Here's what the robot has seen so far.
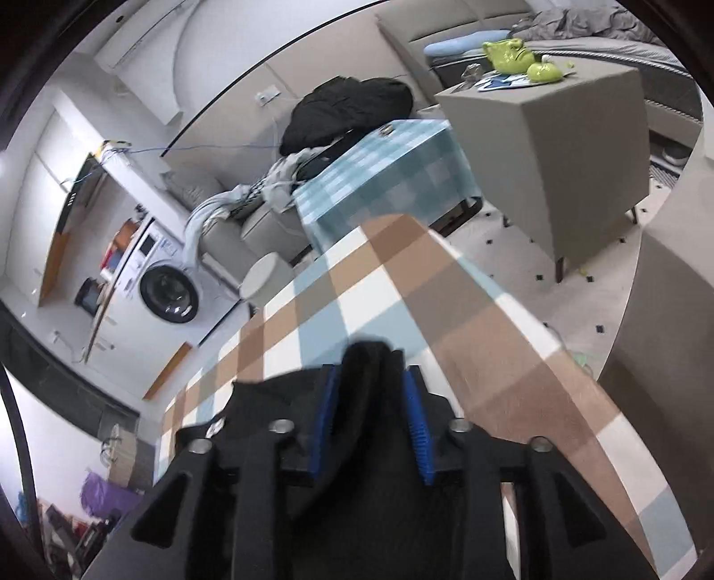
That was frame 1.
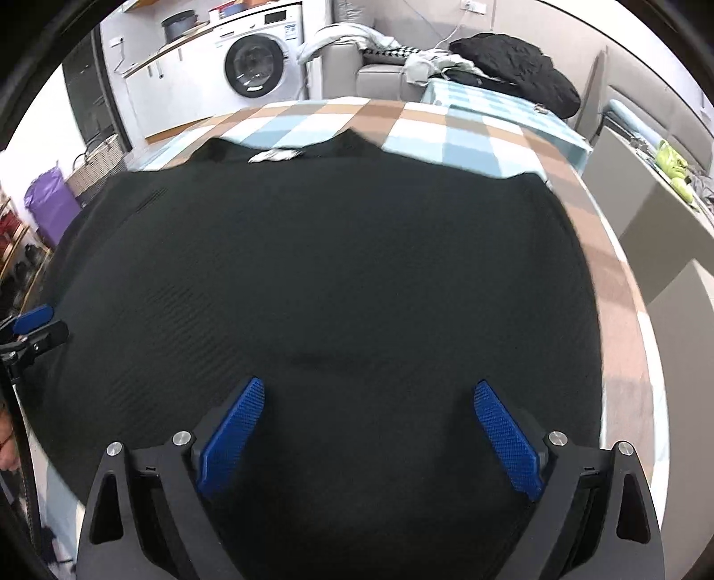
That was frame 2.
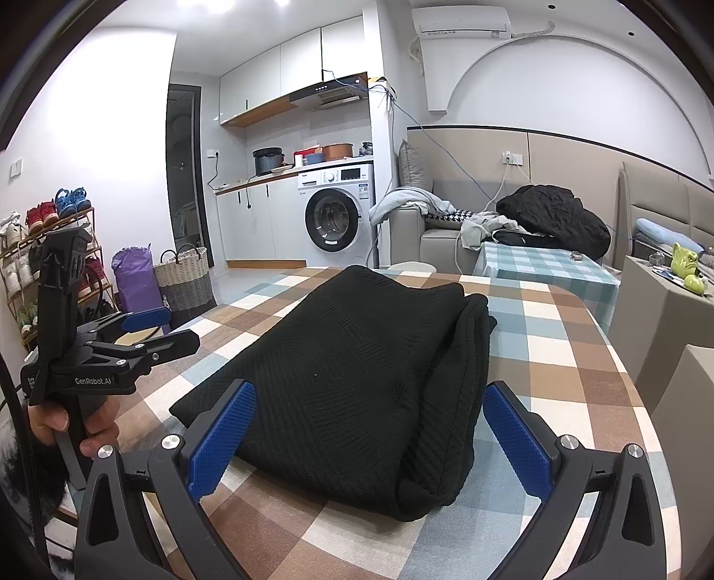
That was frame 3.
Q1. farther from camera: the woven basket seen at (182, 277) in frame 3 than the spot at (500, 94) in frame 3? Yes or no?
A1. no

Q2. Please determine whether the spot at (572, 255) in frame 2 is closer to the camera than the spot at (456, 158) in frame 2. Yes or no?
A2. yes

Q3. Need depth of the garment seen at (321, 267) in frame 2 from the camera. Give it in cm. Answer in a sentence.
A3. The scene depth at the garment seen at (321, 267) in frame 2 is 15.5 centimeters.

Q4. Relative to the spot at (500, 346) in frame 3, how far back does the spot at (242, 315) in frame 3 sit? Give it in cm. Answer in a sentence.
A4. The spot at (242, 315) in frame 3 sits deeper in the scene than the spot at (500, 346) in frame 3, by 15.3 centimeters.

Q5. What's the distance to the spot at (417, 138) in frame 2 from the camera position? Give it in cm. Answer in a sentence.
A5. Measured from the camera, the spot at (417, 138) in frame 2 is 29.4 centimeters away.

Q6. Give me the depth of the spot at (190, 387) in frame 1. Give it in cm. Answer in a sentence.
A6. The photo places the spot at (190, 387) in frame 1 at a depth of 49.5 centimeters.

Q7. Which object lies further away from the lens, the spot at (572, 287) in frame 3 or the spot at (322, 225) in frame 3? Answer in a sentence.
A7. Of the two, the spot at (572, 287) in frame 3 and the spot at (322, 225) in frame 3, the farther is the spot at (322, 225) in frame 3.

